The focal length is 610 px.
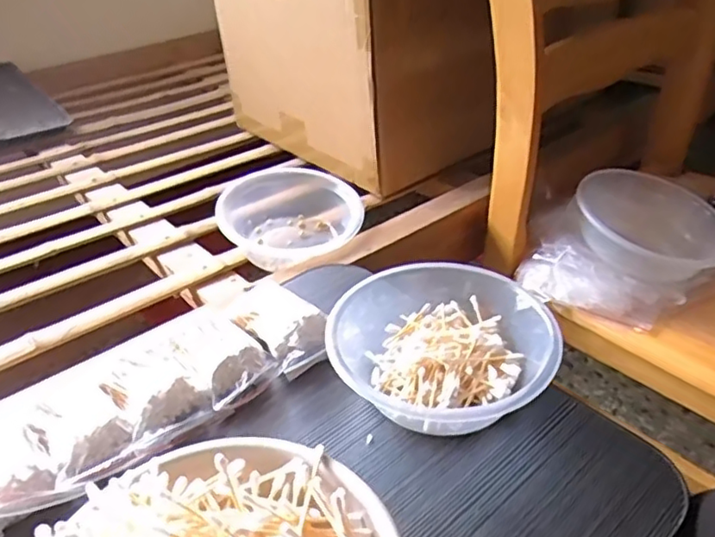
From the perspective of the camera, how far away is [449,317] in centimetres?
51.3

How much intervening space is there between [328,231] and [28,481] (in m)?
0.442

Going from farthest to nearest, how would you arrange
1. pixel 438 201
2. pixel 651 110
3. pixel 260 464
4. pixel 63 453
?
1. pixel 651 110
2. pixel 438 201
3. pixel 63 453
4. pixel 260 464

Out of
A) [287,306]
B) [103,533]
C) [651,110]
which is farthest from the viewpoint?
[651,110]

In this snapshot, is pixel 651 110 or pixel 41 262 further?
pixel 651 110

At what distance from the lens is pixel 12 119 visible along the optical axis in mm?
1070

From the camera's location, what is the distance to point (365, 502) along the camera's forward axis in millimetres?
337

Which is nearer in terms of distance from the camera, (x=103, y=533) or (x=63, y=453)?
(x=103, y=533)

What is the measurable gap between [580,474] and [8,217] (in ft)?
2.580

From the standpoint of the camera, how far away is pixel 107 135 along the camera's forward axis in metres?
1.045

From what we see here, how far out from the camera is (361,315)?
523 mm

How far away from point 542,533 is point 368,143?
536 mm

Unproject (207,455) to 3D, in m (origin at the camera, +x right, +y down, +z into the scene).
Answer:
(-0.089, 0.111, 0.365)

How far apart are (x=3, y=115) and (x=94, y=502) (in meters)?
0.971

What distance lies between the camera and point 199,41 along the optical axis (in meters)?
1.448

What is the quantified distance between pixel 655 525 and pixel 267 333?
1.025 feet

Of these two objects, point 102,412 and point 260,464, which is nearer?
point 260,464

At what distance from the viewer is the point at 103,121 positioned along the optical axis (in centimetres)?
110.7

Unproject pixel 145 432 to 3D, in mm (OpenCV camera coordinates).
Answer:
(-152, 117, 439)

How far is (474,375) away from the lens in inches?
18.49

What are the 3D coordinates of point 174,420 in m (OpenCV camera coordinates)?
(-0.138, 0.114, 0.463)

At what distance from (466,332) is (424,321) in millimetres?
37

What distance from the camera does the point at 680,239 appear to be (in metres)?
0.716
